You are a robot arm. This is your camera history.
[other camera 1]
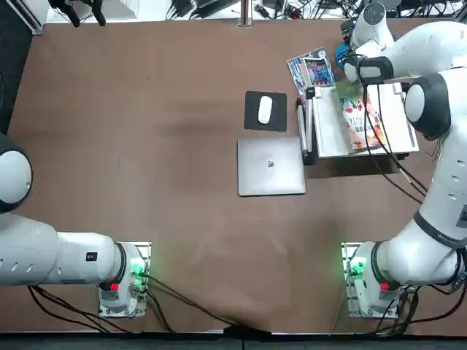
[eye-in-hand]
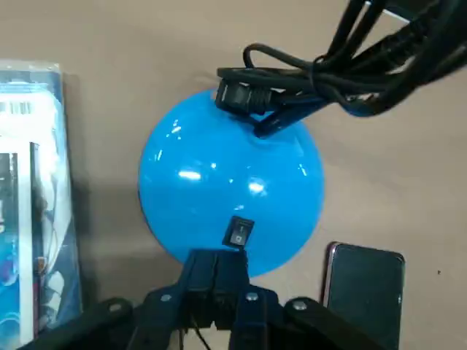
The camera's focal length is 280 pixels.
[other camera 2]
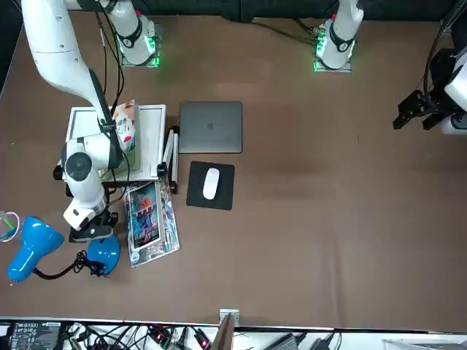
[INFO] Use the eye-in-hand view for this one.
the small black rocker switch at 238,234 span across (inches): 0.6
